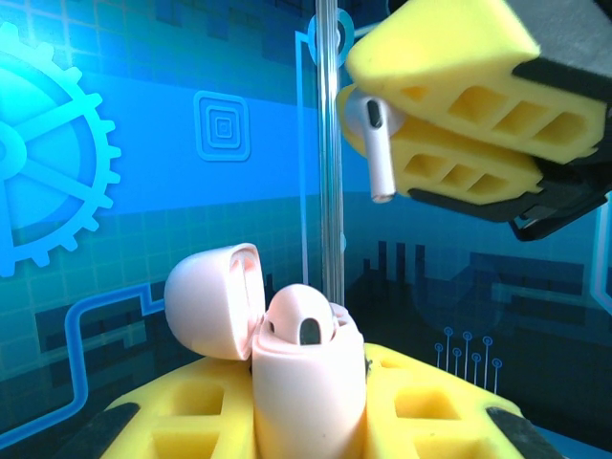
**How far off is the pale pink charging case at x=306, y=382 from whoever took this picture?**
Around 2.4 inches.

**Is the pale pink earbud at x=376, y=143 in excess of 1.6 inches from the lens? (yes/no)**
Yes.

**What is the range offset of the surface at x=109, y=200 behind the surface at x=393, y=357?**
17.1 inches more distance.

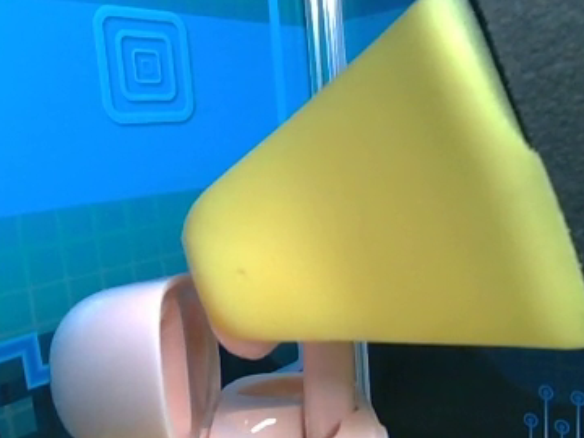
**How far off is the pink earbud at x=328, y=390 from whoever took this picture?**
Around 2.8 inches.

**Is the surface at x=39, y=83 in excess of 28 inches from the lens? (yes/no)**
No.

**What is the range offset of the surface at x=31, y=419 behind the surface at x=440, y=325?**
19.8 inches more distance.

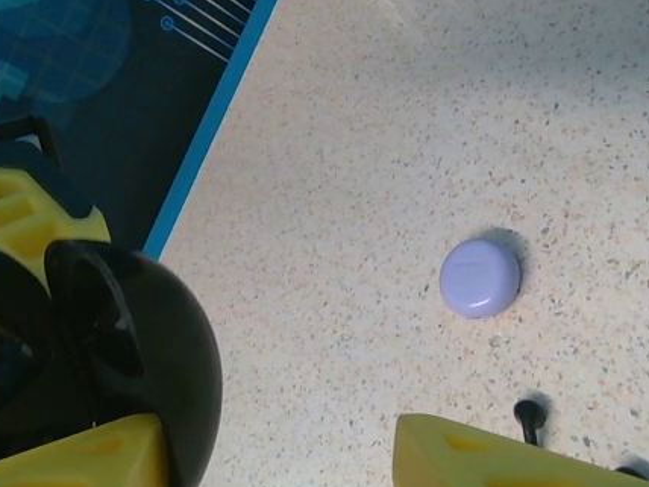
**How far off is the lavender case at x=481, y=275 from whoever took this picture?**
Around 14.1 inches.

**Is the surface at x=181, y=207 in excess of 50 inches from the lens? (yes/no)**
No.

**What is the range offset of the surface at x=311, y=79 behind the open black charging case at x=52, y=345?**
20.2 inches more distance.

